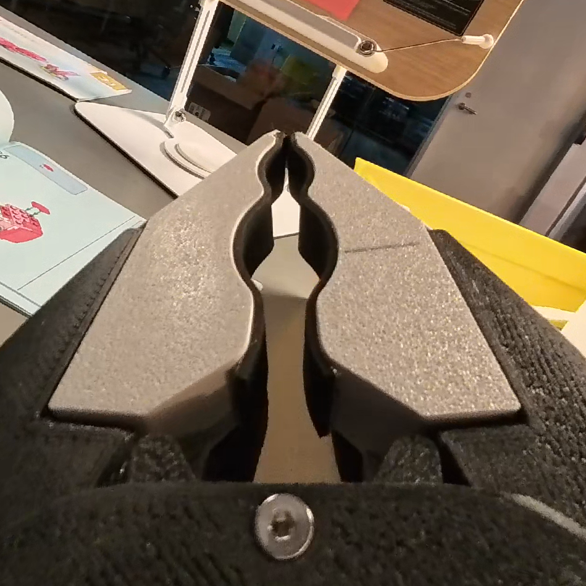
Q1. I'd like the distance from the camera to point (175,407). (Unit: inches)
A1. Depth: 2.8in.

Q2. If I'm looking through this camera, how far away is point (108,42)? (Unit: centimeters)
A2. About 377.4cm.

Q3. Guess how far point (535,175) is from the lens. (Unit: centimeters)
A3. I'd estimate 381.0cm.

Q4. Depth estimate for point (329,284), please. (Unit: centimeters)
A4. Approximately 8.6cm.

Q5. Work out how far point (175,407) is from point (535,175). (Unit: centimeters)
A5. It's about 431.3cm.

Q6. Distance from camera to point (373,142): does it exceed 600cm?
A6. No

